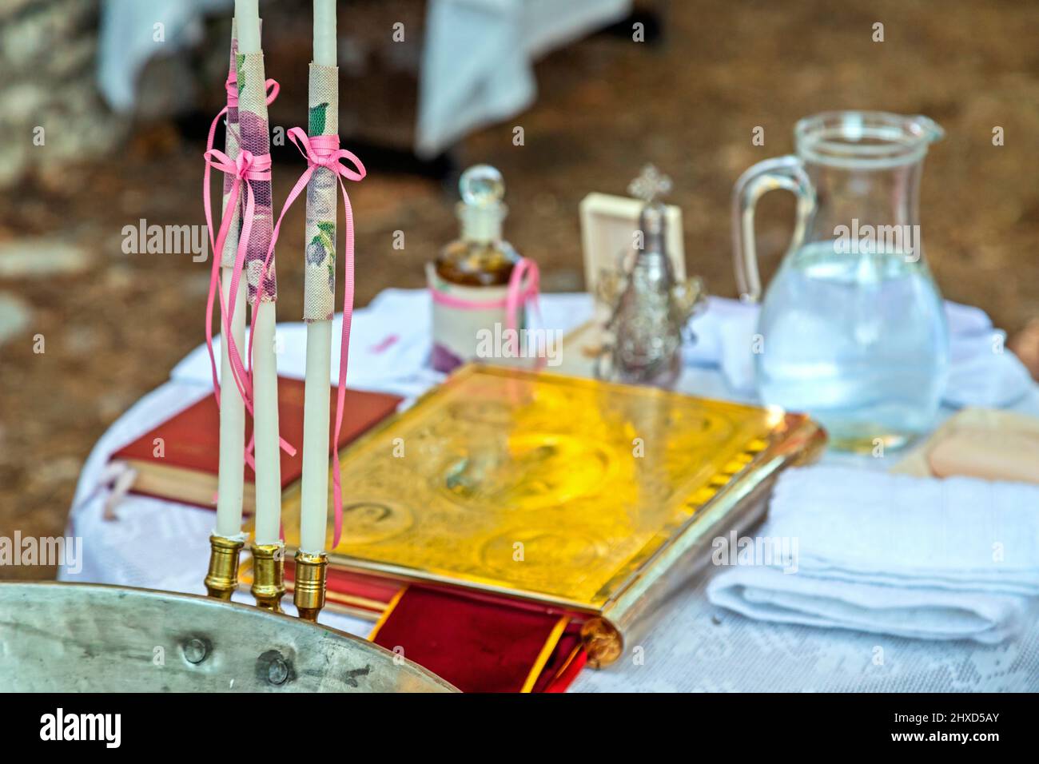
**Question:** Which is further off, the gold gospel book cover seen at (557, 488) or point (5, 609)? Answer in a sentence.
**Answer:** As for the gold gospel book cover seen at (557, 488) and point (5, 609), the farther away is the gold gospel book cover seen at (557, 488).

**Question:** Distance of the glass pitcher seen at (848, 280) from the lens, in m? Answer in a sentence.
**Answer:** The glass pitcher seen at (848, 280) appears at a camera distance of 1.491 meters.

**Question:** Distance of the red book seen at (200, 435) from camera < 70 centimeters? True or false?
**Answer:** False

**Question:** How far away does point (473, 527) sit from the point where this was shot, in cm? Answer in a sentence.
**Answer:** The z-distance from the camera to point (473, 527) is 135.1 centimeters.

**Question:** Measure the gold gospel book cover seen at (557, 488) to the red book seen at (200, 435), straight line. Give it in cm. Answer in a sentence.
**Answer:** The distance separating the gold gospel book cover seen at (557, 488) and the red book seen at (200, 435) is roughly 28.3 centimeters.

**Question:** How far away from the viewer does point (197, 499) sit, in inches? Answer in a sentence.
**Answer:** The distance between the lens and point (197, 499) is 58.3 inches.

